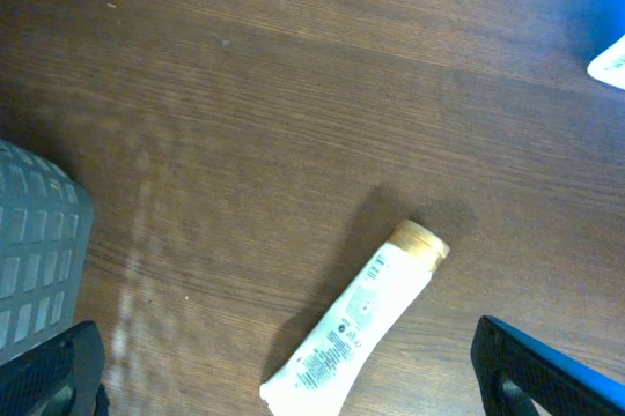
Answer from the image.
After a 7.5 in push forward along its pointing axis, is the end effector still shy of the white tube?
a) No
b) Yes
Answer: a) No
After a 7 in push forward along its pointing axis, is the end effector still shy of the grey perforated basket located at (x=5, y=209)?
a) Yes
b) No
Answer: b) No
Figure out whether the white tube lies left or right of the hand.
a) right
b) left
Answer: a) right
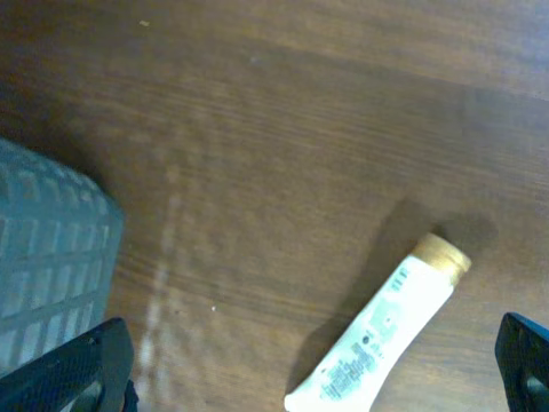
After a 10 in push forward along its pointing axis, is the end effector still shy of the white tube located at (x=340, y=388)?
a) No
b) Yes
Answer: a) No
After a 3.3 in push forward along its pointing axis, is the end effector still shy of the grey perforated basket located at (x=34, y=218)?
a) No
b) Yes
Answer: b) Yes
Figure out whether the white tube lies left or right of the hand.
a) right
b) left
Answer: a) right
